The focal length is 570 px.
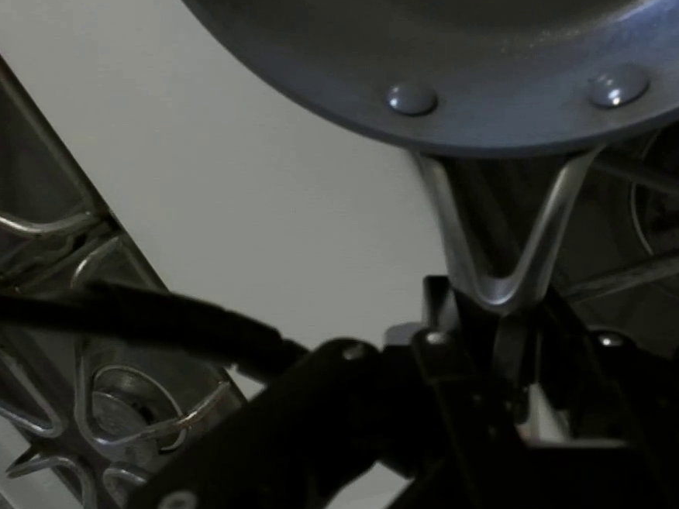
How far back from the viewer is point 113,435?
35.2 centimetres

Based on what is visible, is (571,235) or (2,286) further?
(2,286)

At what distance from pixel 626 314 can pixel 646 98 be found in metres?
0.127

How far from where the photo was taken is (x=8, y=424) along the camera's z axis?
45.1 cm

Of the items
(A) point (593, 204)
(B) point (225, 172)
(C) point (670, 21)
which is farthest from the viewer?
(B) point (225, 172)

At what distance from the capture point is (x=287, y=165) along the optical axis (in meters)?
0.268

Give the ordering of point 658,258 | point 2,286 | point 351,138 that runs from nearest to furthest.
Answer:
point 658,258 → point 351,138 → point 2,286

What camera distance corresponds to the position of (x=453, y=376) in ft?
0.346

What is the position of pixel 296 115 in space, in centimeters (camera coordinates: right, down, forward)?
(-1.9, -6.2, 25.7)

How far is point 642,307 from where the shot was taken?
8.94 inches

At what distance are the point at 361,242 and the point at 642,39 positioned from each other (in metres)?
0.151

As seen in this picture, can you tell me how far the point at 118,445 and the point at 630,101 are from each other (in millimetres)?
328

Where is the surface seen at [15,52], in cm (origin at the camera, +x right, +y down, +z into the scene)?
(-16.0, -10.1, 30.0)

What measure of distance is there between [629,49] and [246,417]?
13.5 cm

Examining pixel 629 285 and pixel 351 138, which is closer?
pixel 629 285

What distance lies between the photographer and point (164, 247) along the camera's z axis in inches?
12.50

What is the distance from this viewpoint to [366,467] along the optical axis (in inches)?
4.76

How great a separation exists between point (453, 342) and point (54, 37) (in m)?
0.261

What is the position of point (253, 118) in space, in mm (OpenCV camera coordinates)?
(-39, -62, 265)

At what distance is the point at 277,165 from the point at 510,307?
0.157 metres

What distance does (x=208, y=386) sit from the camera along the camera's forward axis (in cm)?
35.2

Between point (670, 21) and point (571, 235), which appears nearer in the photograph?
point (670, 21)

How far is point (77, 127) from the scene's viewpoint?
30.5 centimetres
